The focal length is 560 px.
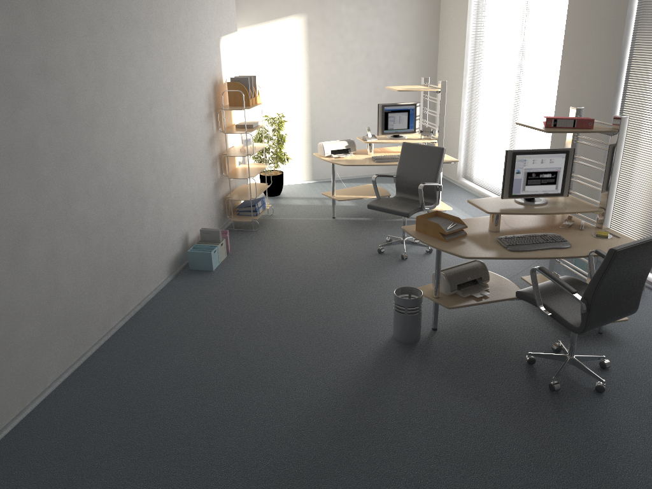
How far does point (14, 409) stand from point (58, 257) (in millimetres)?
972

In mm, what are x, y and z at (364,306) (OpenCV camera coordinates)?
(322, 519, 4719)

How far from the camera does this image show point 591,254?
12.4 ft

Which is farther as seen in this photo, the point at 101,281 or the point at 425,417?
the point at 101,281

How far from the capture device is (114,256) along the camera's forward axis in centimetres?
439

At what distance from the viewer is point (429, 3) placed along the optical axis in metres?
7.97

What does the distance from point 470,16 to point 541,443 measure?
19.4ft

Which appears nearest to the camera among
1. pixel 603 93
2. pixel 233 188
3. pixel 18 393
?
pixel 18 393

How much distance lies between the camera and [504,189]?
428cm

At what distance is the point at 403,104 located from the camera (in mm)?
6675

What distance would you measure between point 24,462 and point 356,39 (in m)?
6.60

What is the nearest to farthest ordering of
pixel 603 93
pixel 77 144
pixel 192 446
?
1. pixel 192 446
2. pixel 77 144
3. pixel 603 93

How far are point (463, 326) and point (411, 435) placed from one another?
135 cm

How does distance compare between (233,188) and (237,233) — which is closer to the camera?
(237,233)

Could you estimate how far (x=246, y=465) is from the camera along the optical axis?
10.0 ft

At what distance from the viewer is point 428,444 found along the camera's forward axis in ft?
10.4

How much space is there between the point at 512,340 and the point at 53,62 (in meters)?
3.68

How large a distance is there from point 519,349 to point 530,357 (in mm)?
192

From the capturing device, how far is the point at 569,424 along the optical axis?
3.30m

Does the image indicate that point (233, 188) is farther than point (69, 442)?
Yes

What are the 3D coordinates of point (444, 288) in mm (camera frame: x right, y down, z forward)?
(888, 333, 4247)

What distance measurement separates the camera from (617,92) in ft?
16.7

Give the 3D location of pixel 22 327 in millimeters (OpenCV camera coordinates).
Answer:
(-1855, 508, 3452)
